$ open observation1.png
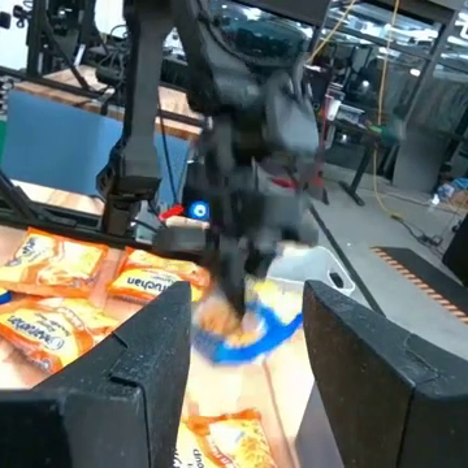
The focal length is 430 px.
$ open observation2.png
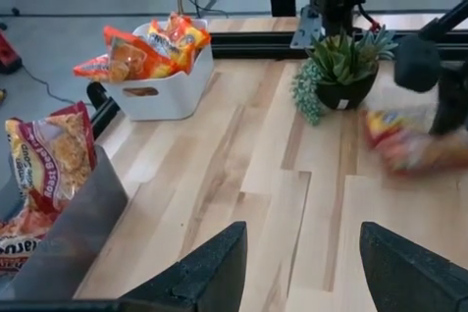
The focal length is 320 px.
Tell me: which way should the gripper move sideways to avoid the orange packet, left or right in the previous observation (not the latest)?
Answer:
right
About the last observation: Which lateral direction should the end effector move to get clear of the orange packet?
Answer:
right
